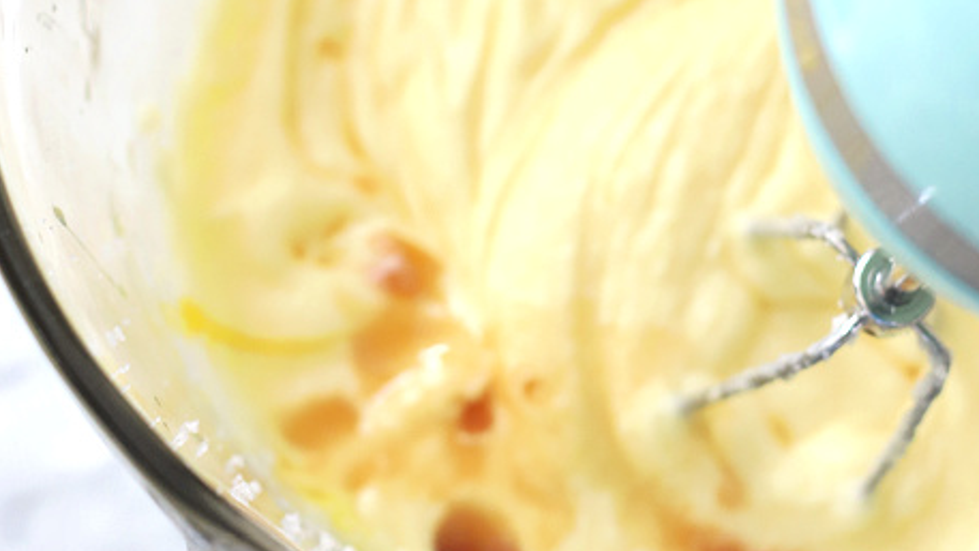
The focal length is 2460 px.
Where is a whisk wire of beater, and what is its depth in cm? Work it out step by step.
Position in the image: (864, 318)
Edge pixels: (765, 221), (917, 432)
Size in the image = √((917 − 765)² + (432 − 221)²) = 260 px
Physical size ≈ 4.2 cm
Depth = focal length × physical size ÷ size in the image = 2460 × 4.2 ÷ 260 = 39.7 cm
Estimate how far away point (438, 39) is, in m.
0.462
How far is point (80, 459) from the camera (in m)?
0.448
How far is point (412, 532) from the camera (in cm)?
42.7
